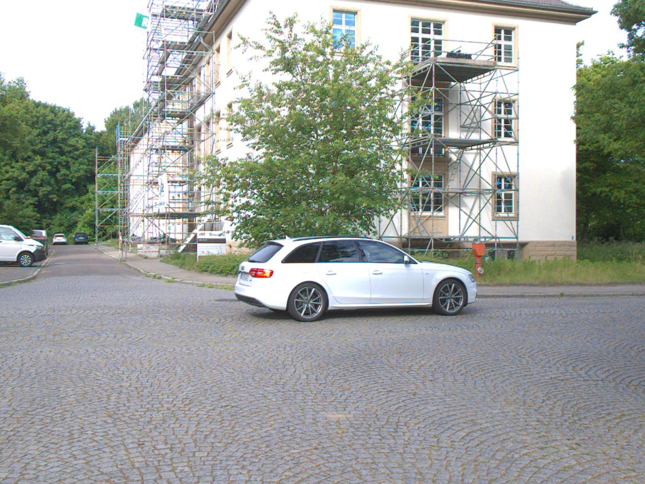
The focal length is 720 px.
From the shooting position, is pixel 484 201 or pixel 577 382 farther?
pixel 484 201

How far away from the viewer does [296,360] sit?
866 centimetres

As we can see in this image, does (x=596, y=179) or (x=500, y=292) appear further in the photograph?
(x=596, y=179)

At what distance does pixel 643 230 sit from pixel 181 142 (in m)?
29.8

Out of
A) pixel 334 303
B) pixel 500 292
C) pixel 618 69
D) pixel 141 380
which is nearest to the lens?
pixel 141 380

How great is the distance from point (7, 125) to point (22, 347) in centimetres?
5850

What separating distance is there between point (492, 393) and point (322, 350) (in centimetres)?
281

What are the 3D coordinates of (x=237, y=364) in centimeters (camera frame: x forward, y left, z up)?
(835, 99, -135)

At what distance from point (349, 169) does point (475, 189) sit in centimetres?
964

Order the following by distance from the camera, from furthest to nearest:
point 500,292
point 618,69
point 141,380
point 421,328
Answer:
1. point 618,69
2. point 500,292
3. point 421,328
4. point 141,380

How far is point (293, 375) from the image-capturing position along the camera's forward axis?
773 cm

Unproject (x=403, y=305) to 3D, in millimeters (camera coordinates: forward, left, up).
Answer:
(13181, -1463, -1099)

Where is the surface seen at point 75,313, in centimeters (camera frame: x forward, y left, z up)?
(1301, 450, -125)

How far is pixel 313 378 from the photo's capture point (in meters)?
7.66

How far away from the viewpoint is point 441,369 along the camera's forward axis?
8.21 meters

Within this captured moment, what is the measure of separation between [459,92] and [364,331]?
1004 inches

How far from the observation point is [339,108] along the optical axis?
1106 inches

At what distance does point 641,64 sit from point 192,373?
75.7ft

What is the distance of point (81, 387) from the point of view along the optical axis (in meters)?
7.00

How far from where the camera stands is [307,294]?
40.9 feet

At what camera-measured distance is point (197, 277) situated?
25.2m

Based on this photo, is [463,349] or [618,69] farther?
[618,69]

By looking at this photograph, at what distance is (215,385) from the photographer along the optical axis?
7.30m
